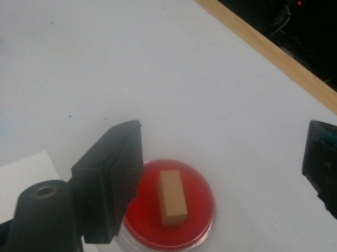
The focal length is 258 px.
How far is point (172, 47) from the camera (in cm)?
36.4
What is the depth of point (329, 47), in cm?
166.7
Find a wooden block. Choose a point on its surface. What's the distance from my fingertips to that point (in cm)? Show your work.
Where the fingertips would meet: at (222, 150), depth ≈ 11.2 cm
Wooden block: at (170, 198), depth ≈ 17.9 cm
Forward = object depth - fingertip depth = 17.9 - 11.2 = 6.7 cm
Right of the fingertips ≈ -3.1 cm
Down from the fingertips ≈ 3.9 cm
Total distance = √(forward² + right² + down²) = √(6.7² + (-3.1)² + 3.9²) = 8.3 cm
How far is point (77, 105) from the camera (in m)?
0.25
